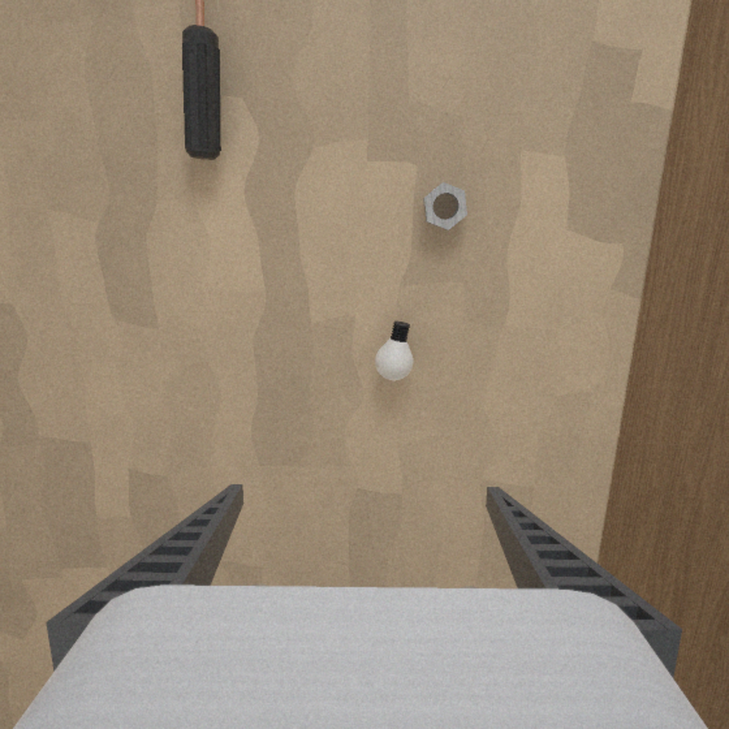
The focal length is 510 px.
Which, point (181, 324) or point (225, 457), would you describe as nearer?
point (181, 324)

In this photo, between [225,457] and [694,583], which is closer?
[225,457]

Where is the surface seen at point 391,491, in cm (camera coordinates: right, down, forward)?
(2.1, 9.8, 39.7)

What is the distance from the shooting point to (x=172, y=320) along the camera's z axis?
14.51 inches

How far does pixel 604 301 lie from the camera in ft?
1.151

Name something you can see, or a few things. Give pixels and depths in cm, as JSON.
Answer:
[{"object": "bulb", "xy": [395, 354], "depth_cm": 34.3}, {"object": "nut", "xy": [460, 206], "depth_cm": 32.6}, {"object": "screwdriver", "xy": [201, 89], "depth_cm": 30.7}]

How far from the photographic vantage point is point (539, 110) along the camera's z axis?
32.1cm

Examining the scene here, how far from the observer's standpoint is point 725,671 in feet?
3.902

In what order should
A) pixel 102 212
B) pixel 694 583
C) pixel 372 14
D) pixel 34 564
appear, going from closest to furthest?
pixel 372 14, pixel 102 212, pixel 34 564, pixel 694 583

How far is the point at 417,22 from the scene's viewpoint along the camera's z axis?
31.2 cm

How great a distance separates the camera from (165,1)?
31.5 cm

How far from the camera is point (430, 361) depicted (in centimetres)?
36.8

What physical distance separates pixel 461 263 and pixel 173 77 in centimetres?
22.1

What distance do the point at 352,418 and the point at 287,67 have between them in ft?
0.782

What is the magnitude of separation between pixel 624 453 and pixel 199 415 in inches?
37.51

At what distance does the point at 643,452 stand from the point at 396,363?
0.921 meters

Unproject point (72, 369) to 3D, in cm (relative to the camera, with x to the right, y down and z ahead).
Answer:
(-21.8, 0.3, 38.2)

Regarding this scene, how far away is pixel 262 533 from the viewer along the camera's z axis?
41.2 centimetres
